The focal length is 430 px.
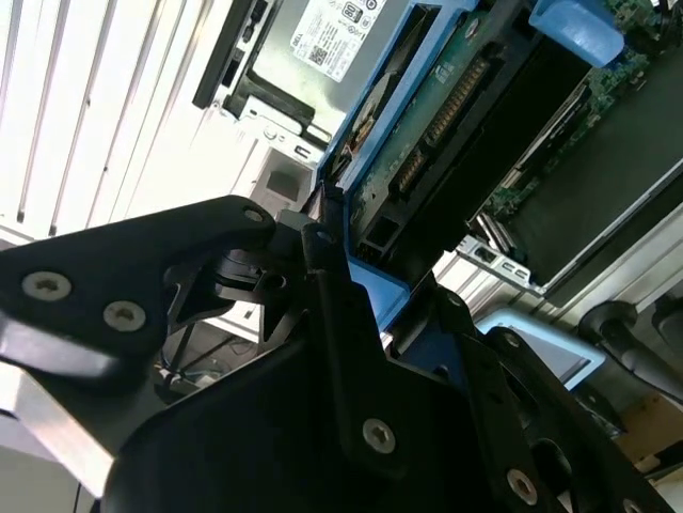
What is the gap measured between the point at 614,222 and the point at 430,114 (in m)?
0.30

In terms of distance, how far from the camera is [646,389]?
1961mm

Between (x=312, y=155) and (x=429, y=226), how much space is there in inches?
8.08

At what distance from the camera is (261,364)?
76mm

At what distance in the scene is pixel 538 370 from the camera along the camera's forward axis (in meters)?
0.11

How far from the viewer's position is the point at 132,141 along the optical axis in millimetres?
486

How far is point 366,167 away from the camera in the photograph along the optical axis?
154mm

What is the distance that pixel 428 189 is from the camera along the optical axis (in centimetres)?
12.1

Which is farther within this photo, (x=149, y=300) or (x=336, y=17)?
(x=336, y=17)

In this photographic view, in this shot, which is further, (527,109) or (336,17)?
(336,17)

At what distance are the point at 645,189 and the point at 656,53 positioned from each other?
172mm

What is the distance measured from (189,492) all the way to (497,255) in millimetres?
345

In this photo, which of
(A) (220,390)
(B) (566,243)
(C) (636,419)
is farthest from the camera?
(C) (636,419)

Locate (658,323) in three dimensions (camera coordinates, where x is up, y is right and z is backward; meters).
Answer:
(-0.115, 0.533, -0.699)

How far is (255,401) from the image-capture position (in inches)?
2.70

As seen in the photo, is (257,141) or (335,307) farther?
(257,141)

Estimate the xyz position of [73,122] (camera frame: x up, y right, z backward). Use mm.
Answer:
(149, -301, -473)

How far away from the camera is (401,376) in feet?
0.29

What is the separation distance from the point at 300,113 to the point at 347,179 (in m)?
0.16

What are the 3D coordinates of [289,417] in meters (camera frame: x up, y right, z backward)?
(-0.027, -0.008, -0.069)

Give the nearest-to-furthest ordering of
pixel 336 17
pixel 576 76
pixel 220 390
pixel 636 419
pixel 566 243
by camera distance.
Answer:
pixel 220 390
pixel 576 76
pixel 336 17
pixel 566 243
pixel 636 419

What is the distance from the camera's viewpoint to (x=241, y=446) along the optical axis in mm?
61

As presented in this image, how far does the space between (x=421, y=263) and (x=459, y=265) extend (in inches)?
18.50
